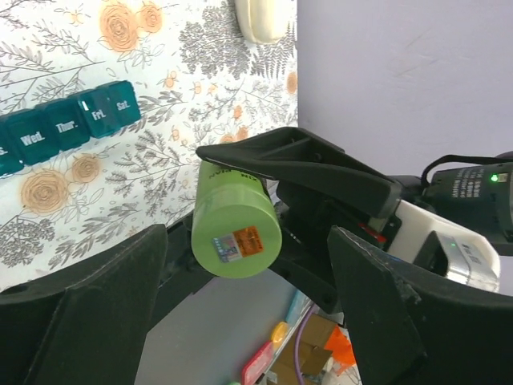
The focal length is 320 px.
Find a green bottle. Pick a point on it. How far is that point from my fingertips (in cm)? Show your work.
Where the fingertips would meet: pixel (247, 233), depth ≈ 14.9 cm
Green bottle: pixel (236, 238), depth ≈ 16.9 cm
Forward = object depth − fingertip depth = 16.9 − 14.9 = 2.0 cm
Right of the fingertips ≈ -0.6 cm
Down from the fingertips ≈ 0.5 cm
Distance = √(forward² + right² + down²) = √(2.0² + (-0.6)² + 0.5²) = 2.1 cm
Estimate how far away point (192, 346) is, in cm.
52.7
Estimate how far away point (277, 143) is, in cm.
23.1
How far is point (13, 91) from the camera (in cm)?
24.4
